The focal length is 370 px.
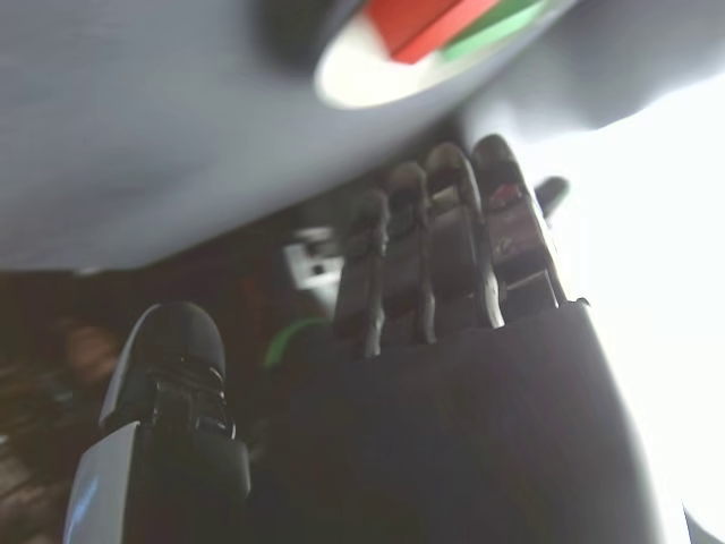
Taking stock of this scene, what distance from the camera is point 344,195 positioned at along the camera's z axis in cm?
73.9
